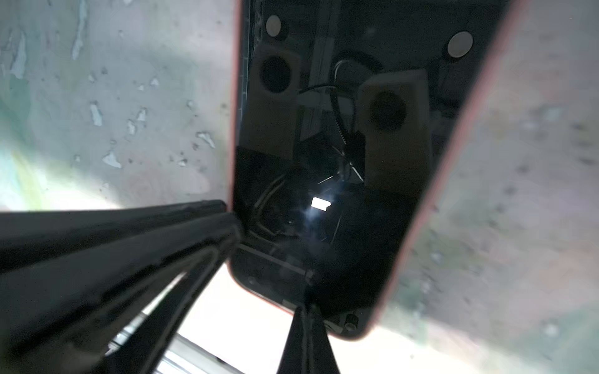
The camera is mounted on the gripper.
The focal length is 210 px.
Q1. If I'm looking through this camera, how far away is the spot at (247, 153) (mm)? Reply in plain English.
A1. That's 94 mm.

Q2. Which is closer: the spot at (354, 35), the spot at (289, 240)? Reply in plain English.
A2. The spot at (354, 35), it seems.

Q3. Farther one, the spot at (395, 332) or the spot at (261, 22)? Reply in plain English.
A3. The spot at (395, 332) is the farther one.

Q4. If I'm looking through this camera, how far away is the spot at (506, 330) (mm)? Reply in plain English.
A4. About 80 mm.

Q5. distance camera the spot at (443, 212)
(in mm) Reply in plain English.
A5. The spot at (443, 212) sits about 74 mm away.

